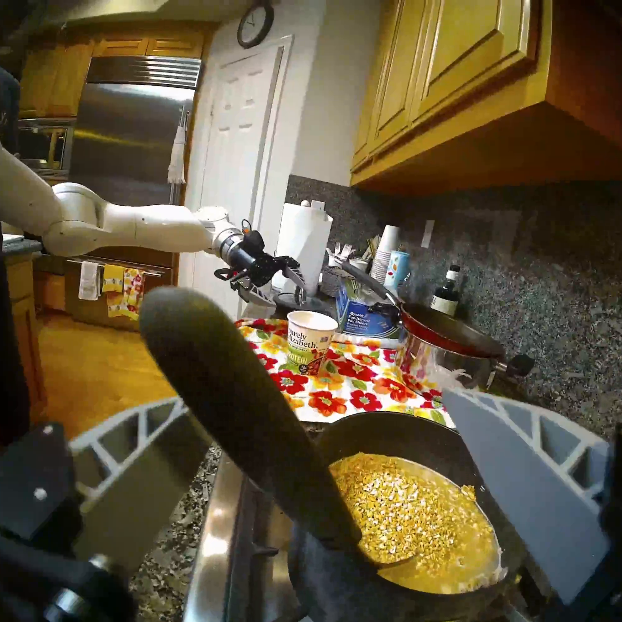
Q1. Please check if the cup seen at (312, 329)'s width goes beyond 30 millimeters.
A. No B. Yes
A1. B

Q2. How long is the cup seen at (312, 329), as best you can tell?
A. 60 millimeters B. 105 millimeters
A2. B

Q3. What is the distance between the camera and the cup seen at (312, 329)?
A. 1245 millimeters B. 506 millimeters C. 794 millimeters
A3. B

